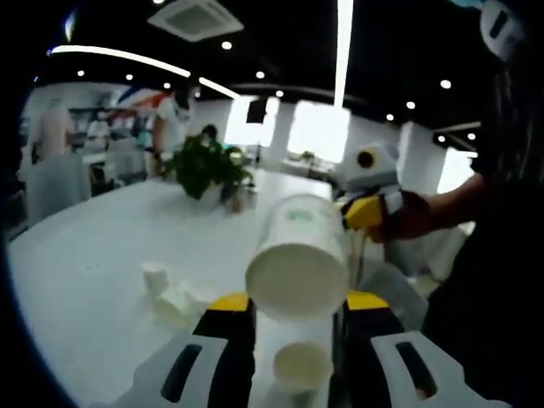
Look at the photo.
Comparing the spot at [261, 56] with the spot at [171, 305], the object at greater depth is the spot at [261, 56].
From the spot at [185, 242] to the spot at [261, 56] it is 398 cm.
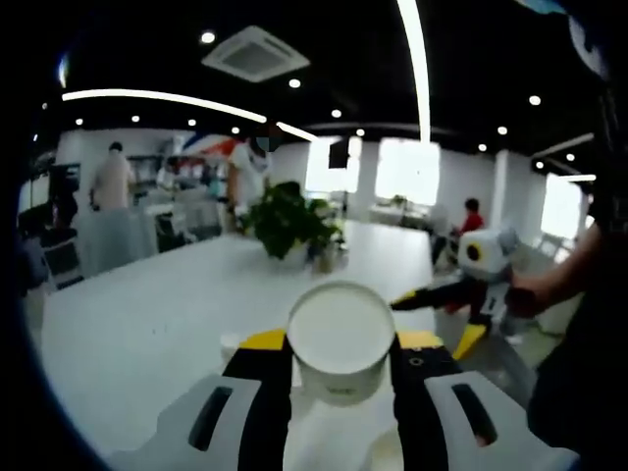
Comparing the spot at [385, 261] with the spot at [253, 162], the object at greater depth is the spot at [253, 162].
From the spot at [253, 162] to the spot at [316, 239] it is 95 cm.
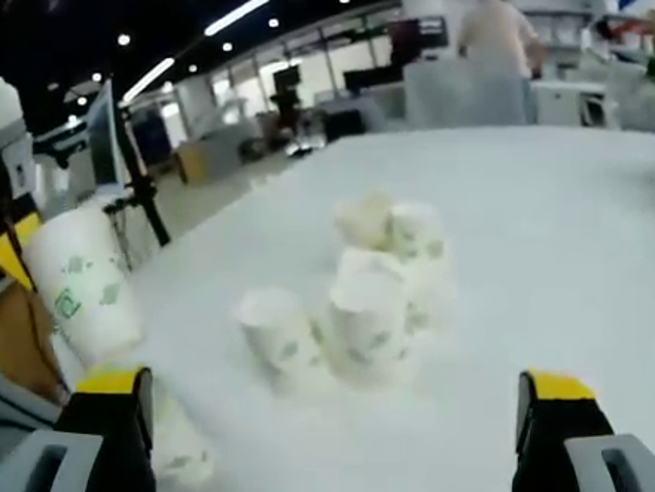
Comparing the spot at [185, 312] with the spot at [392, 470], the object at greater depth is the spot at [185, 312].
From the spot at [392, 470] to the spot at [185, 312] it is 34 cm.
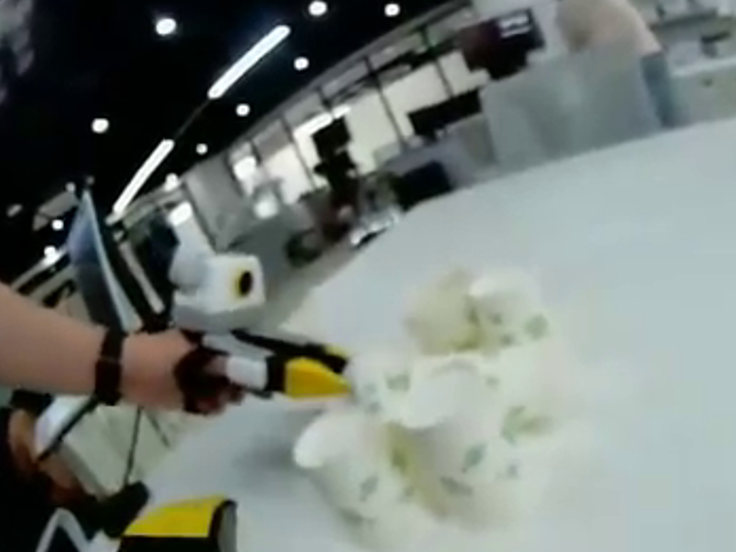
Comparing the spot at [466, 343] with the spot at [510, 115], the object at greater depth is the spot at [510, 115].
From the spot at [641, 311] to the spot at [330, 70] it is 583 cm.
